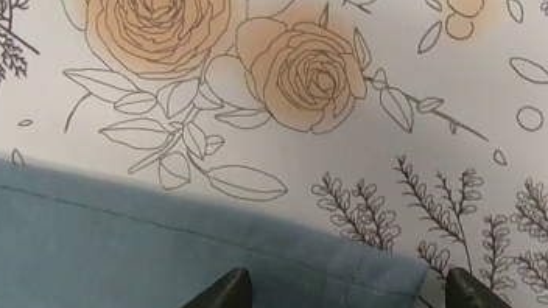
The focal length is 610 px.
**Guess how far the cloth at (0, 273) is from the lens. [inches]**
Roughly 6.4 inches.

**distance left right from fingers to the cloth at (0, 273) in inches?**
3.6 inches left to line up with the cloth at (0, 273).

